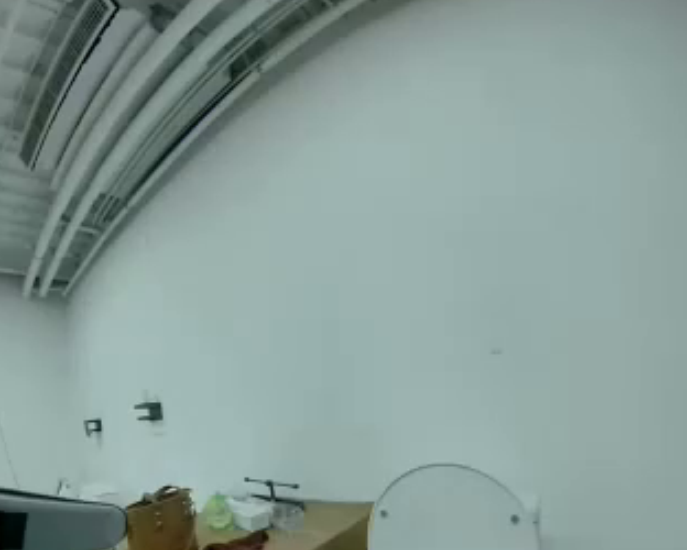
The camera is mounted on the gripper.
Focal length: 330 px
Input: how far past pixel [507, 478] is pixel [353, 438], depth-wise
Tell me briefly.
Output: Pixel [353, 438] is farther by 0.255 m.
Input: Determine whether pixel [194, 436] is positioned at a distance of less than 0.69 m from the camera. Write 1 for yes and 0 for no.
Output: 0
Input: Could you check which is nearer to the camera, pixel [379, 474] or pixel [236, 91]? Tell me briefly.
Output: Pixel [379, 474] is in front.
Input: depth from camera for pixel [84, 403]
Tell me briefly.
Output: 2.373 m, roughly.
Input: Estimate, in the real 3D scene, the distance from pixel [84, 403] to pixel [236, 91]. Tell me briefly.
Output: Straight line: 2.738 m.
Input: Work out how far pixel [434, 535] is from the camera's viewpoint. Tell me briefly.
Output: Depth: 0.505 m.
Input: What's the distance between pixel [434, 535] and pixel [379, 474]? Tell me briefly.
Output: Somewhere around 0.340 m.
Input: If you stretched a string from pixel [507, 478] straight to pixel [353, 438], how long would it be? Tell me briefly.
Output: About 0.459 m apart.
